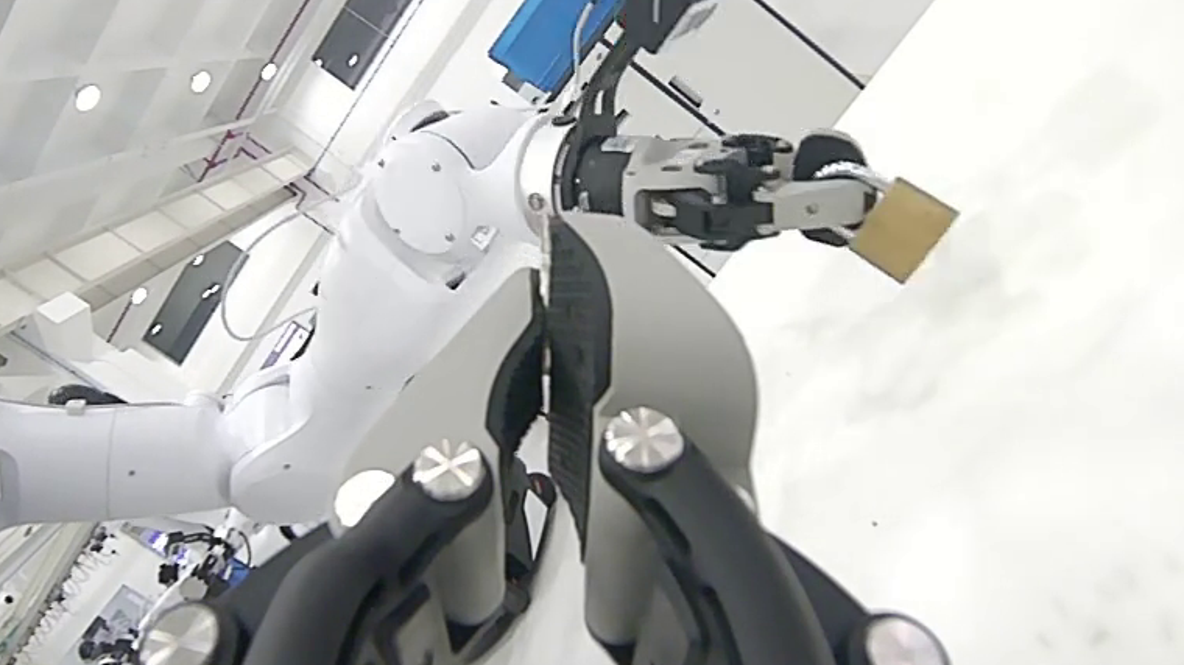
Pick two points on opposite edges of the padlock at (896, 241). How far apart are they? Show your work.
Actual size ≈ 3.9 cm
Endpoints: (879, 269), (926, 193)
Size in pixels = √((926 − 879)² + (269 − 193)²) = 89 px
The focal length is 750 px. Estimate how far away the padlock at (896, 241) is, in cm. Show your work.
Distance = focal length × actual size / size in pixels = 750 × 3.9 / 89 = 32.9 cm
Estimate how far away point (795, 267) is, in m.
0.580
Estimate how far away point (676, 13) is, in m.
0.363
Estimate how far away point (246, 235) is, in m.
6.195
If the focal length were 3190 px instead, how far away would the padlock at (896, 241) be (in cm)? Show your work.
Distance = focal length × actual size / size in pixels = 3190 × 3.9 / 89 = 139.8 cm
